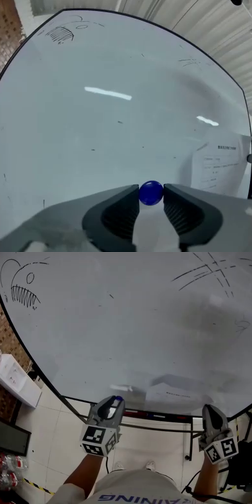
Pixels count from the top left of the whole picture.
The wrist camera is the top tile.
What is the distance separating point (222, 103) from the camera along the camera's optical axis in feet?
0.855

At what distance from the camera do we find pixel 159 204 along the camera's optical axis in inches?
6.67

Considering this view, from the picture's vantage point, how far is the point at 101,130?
0.181m

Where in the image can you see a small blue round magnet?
(150, 193)

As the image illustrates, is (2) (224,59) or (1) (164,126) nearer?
(1) (164,126)

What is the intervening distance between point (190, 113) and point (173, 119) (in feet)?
0.201

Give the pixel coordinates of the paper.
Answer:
(218, 164)

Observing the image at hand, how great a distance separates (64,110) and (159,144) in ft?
0.654

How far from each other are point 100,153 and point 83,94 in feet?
0.389

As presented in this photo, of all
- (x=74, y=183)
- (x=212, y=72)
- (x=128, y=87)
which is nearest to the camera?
(x=74, y=183)

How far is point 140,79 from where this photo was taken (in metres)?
0.214

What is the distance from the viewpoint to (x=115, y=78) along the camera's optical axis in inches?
8.09

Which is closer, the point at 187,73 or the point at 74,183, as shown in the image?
the point at 74,183

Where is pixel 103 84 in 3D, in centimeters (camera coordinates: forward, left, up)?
(19.9, 4.8, 8.7)

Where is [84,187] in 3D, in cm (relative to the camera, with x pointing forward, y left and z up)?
(15.6, 8.1, -11.0)

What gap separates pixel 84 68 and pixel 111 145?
17.7 cm

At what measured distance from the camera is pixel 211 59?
312 mm

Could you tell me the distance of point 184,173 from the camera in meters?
0.187

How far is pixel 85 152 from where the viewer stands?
0.169 m
